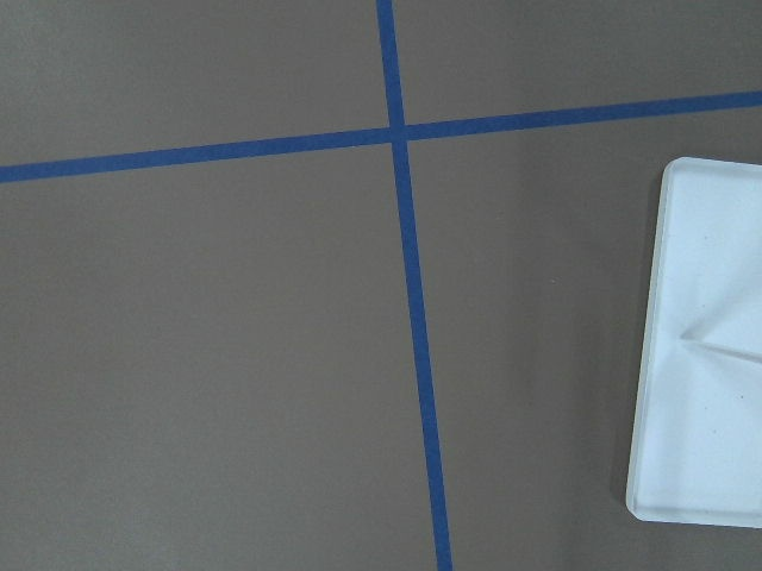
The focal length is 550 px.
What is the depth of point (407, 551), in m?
0.372
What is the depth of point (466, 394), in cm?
36.8
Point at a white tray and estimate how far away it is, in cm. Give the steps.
Position in the image: (709, 358)
Endpoints: (694, 158), (694, 522)
Apparent size = 522 - 158 = 364 px
Actual size ~ 24.5 cm
Distance from the camera = focal length * actual size / apparent size = 550 * 24.5 / 364 = 37.0 cm
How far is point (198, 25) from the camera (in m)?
0.348
